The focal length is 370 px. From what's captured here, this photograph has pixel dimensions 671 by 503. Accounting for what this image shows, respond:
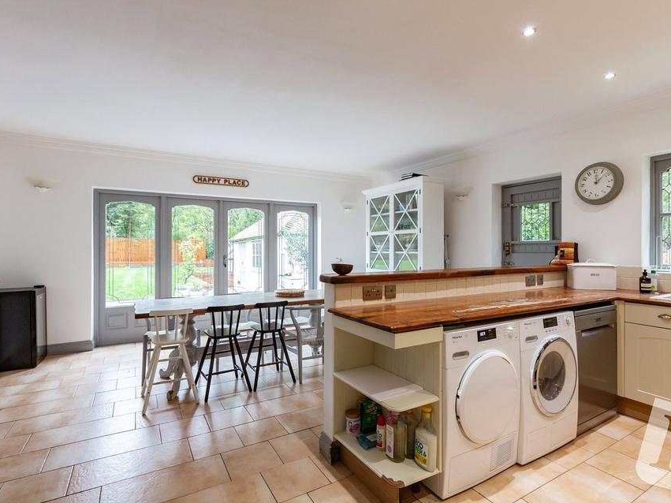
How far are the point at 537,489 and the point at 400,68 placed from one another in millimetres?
2636

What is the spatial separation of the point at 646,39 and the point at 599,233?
1773 mm

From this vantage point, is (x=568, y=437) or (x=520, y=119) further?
(x=520, y=119)

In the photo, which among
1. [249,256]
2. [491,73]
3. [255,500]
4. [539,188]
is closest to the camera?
[255,500]

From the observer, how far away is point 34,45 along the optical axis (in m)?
2.31

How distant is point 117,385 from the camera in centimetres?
340

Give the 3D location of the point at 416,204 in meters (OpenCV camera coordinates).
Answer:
(1.07, -0.61, 4.76)

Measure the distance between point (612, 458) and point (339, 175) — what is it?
4995 mm

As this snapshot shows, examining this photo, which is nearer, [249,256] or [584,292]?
[584,292]

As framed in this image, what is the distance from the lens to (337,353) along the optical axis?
2.14m

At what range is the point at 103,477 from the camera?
204 centimetres

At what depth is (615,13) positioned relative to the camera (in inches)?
74.4

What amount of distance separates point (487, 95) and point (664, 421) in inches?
105

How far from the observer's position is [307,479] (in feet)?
6.47

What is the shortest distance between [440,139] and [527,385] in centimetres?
303

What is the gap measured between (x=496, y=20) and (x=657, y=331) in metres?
2.26

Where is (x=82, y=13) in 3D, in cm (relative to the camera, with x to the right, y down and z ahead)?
(-133, -125, 199)

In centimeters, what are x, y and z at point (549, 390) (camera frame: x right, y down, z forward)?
(125, 81, 210)

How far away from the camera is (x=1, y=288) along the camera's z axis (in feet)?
13.0

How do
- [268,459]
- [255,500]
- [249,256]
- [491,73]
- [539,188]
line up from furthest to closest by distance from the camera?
[249,256]
[539,188]
[491,73]
[268,459]
[255,500]

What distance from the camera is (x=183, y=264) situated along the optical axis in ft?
17.4

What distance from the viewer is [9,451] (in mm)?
2316

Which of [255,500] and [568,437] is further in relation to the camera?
[568,437]
